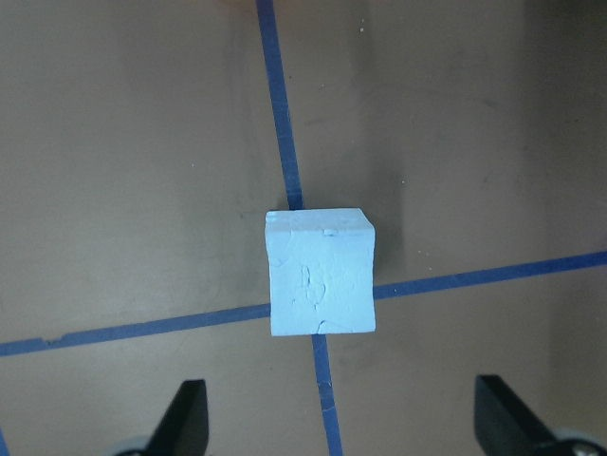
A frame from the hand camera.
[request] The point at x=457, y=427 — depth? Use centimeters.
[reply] 32.9 cm
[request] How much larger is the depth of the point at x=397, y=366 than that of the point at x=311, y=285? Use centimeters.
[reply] 7.7 cm
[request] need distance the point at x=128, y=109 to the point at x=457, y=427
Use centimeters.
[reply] 31.9 cm
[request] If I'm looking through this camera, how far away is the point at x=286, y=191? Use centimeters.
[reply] 28.5 cm
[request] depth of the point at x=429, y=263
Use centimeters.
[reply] 29.9 cm
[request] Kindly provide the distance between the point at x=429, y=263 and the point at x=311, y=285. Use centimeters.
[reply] 10.0 cm
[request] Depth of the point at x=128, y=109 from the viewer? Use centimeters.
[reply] 27.1 cm
